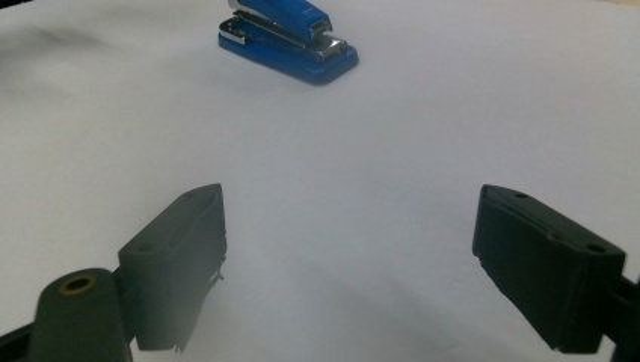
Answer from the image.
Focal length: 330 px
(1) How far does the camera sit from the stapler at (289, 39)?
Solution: 24.9 centimeters.
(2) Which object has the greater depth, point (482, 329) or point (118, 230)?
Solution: Point (118, 230).
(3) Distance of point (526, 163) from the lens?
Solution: 17.2 centimeters.
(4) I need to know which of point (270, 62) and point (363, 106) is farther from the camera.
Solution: Point (270, 62).
